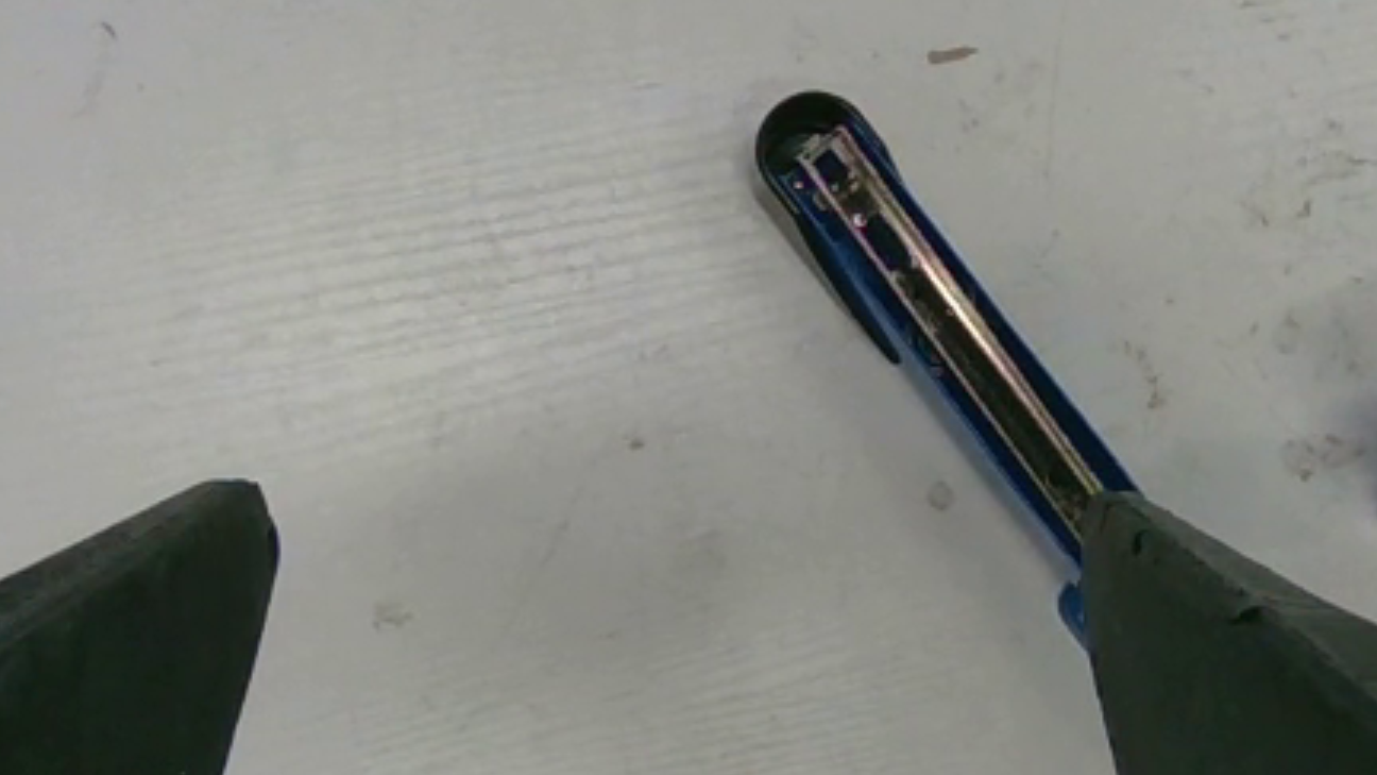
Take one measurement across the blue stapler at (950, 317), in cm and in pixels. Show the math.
True size ≈ 2.6 cm
Endpoints: (893, 360), (983, 294)
Apparent size = √((983 - 893)² + (360 - 294)²) = 112 px
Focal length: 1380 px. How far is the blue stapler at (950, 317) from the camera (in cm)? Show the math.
Depth = focal length × true size / apparent size = 1380 × 2.6 / 112 = 32.0 cm
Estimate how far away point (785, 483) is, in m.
0.341
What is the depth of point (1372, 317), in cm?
35.6
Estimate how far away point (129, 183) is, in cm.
32.6
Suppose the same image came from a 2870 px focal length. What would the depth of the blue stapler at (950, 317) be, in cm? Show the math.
Depth = focal length × true size / apparent size = 2870 × 2.6 / 112 = 66.6 cm
